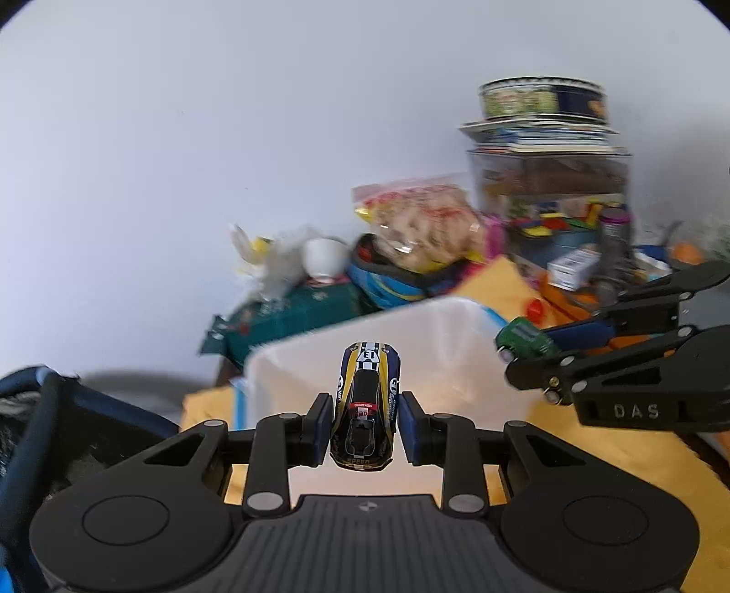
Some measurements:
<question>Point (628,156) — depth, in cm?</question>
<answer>47.0 cm</answer>
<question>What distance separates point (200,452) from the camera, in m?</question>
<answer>0.075 m</answer>
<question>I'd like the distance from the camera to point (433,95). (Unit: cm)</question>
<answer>61.3 cm</answer>
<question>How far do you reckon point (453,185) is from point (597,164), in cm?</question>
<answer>32.3 cm</answer>
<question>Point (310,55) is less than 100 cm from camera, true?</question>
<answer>Yes</answer>
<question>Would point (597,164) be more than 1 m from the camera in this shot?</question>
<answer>No</answer>
